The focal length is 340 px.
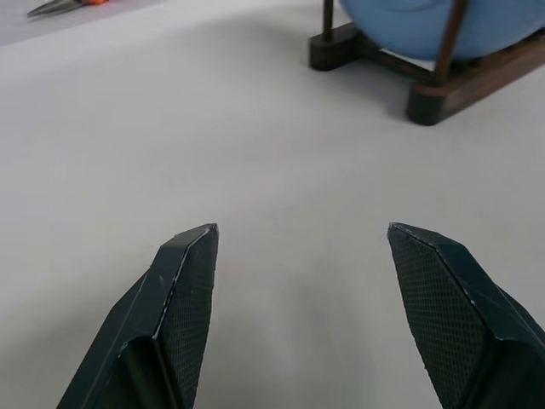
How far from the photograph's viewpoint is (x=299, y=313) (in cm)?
11.5

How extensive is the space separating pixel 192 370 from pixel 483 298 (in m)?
0.06

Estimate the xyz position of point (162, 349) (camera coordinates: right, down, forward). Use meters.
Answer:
(-0.020, 0.026, 0.060)

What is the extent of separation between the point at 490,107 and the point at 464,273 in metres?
0.19

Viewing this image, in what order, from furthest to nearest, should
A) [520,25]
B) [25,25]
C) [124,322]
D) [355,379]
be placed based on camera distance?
[25,25] > [520,25] > [355,379] > [124,322]

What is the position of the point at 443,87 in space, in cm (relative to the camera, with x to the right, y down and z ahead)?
(9.9, -6.9, 19.4)

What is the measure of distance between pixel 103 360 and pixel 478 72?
239 mm

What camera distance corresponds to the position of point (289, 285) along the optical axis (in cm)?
12.2

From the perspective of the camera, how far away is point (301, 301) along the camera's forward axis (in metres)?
0.12

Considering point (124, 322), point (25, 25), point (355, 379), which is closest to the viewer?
point (124, 322)

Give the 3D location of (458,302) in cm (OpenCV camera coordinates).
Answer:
(3.7, 1.9, 6.6)

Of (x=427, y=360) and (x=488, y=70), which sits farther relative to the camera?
(x=488, y=70)

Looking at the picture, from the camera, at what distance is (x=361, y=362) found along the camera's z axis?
9.9 cm

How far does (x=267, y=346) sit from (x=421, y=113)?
0.16 metres

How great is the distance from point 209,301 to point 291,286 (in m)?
0.04

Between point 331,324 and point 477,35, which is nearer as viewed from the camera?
point 331,324

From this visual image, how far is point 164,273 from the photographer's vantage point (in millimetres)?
70

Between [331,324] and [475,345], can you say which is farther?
[331,324]

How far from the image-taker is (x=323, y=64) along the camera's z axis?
252 mm

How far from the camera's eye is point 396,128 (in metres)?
0.20

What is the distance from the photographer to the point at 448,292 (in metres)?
0.07

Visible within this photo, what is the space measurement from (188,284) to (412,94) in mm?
178

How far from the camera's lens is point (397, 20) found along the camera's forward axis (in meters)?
0.20
